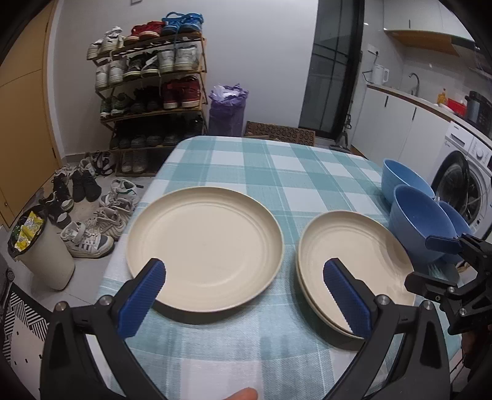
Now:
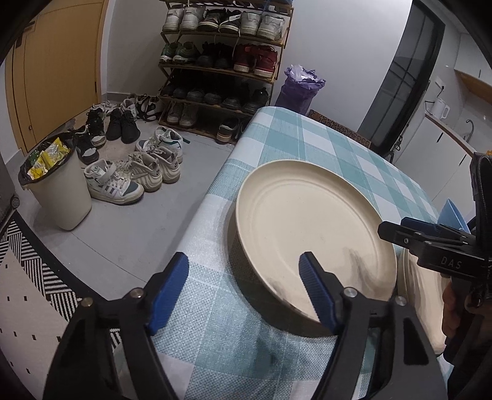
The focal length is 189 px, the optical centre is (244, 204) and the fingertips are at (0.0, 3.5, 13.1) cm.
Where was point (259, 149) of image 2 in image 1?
[163, 187]
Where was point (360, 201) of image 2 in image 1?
[250, 204]
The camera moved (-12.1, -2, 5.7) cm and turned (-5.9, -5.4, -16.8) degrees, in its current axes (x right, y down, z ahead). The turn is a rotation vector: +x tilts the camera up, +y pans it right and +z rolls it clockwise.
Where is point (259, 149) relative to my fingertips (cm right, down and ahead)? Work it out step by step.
In image 1: (163, 187)
Lens distortion: too large to triangulate
Estimated depth ≈ 27.9 cm
Right of the camera ≈ 2.3 cm
Down from the camera ≈ -8.3 cm
Offset = (right, down, depth) - fingertips = (2.3, -8.3, 27.9) - (0.0, 3.5, 13.1) = (2.3, -11.8, 14.8) cm
Would the fingertips close on that exact spot? no
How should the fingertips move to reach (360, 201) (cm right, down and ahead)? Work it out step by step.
In image 1: (250, 204)
Lens distortion: too large to triangulate
Estimated depth ≈ 22.3 cm
Right of the camera ≈ 15.8 cm
Down from the camera ≈ -0.4 cm
Offset = (right, down, depth) - fingertips = (15.8, -0.4, 22.3) - (0.0, 3.5, 13.1) = (15.8, -3.9, 9.2) cm
Would the fingertips close on that exact spot? no
